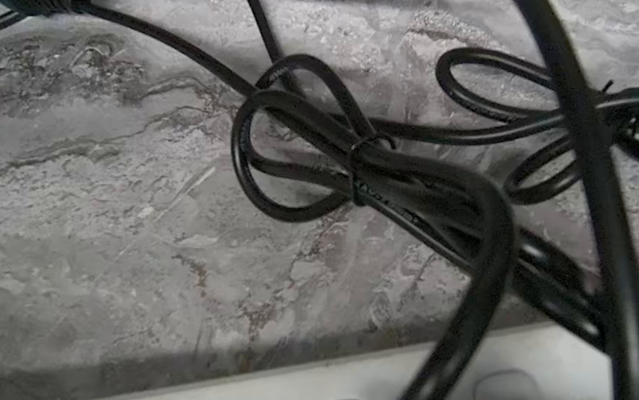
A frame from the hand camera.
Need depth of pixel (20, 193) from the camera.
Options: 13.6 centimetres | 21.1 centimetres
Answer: 21.1 centimetres
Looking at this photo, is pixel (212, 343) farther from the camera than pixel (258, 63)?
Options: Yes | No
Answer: No
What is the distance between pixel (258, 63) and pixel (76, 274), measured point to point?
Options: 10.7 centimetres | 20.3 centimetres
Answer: 10.7 centimetres
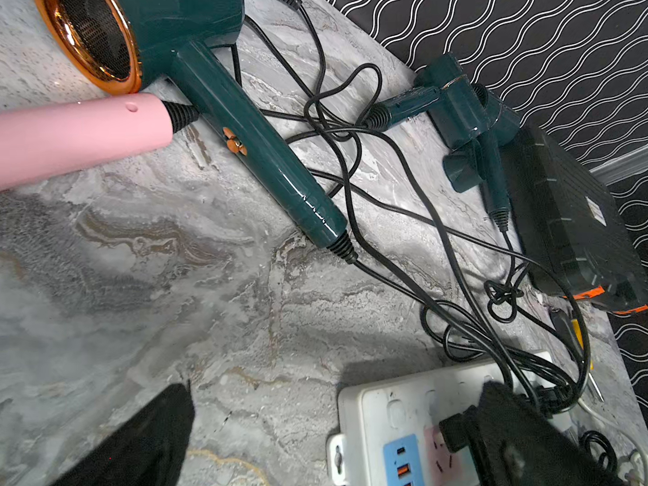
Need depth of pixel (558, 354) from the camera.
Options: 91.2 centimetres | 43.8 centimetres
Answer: 43.8 centimetres
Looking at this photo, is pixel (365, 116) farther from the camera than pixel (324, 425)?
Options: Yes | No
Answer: Yes
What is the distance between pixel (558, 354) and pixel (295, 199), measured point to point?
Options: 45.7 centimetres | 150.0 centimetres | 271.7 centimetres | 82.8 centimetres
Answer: 45.7 centimetres
